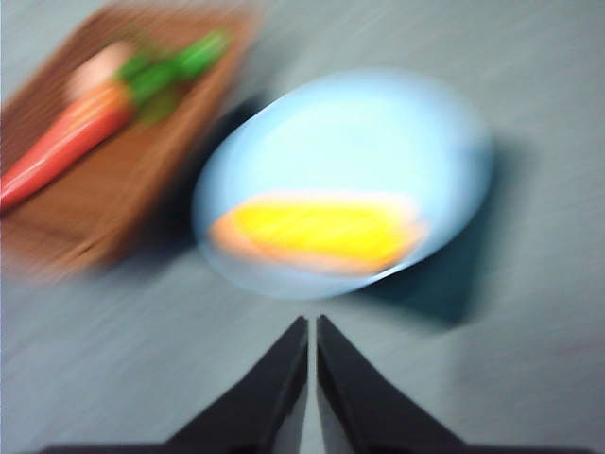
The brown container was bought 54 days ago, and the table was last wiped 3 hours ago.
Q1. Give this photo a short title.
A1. Blurry Toy Food on a Table

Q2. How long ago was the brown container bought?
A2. The brown container was bought 54 days ago.

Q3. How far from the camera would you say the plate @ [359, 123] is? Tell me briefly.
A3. Around 381 millimeters.

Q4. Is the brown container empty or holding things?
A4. Holding things

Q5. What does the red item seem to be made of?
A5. It looks like smooth, shiny plastic.

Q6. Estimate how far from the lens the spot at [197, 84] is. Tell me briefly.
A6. Roughly 420 millimeters.

